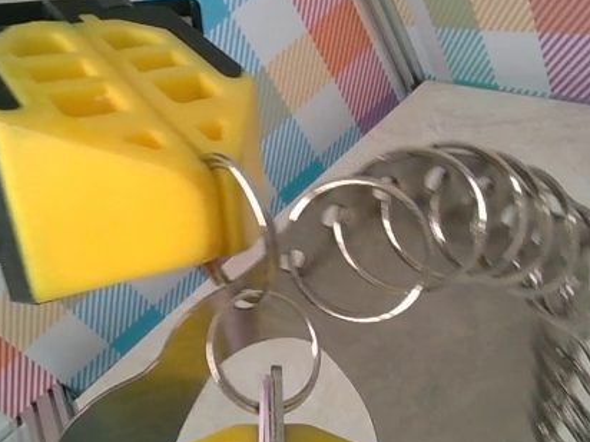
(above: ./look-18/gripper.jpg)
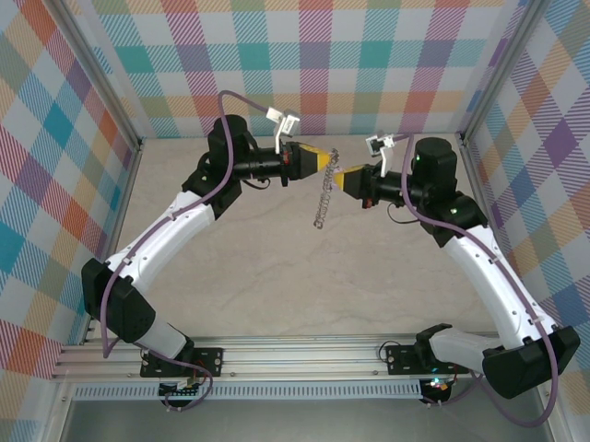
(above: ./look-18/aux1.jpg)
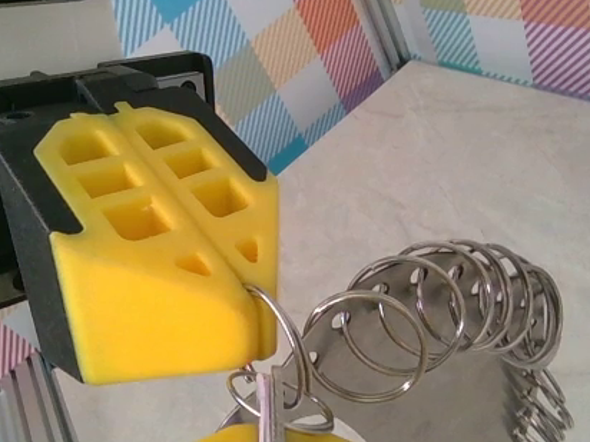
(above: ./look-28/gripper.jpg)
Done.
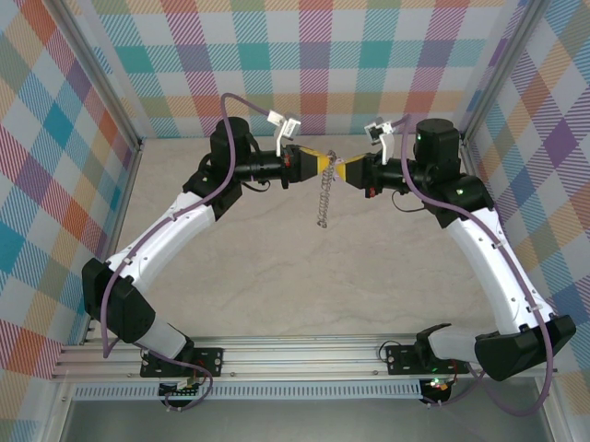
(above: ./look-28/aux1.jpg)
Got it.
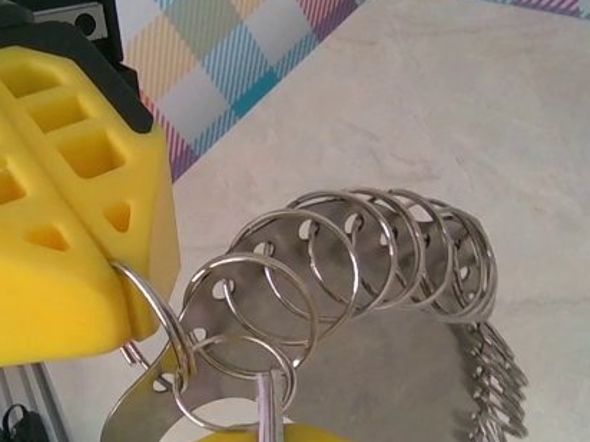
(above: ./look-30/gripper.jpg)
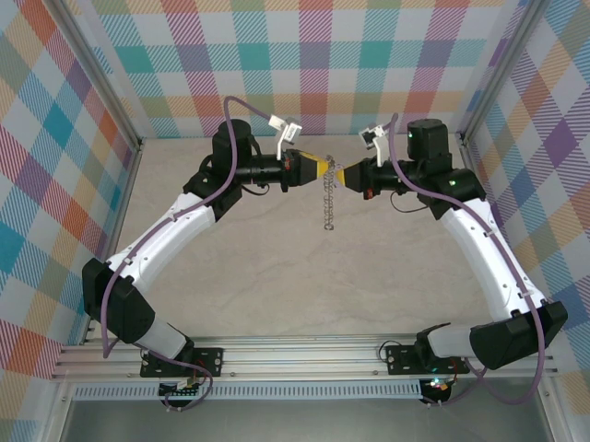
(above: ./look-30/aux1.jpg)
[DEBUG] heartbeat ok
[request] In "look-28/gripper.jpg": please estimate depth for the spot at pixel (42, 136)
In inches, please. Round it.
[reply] ~5 in.
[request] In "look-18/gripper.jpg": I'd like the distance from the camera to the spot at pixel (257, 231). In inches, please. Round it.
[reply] ~4 in.
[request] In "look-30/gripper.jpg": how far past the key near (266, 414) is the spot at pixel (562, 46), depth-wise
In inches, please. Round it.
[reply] ~21 in.
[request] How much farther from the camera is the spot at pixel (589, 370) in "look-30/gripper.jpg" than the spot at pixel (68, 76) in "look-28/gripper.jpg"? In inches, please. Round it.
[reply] 10 in.
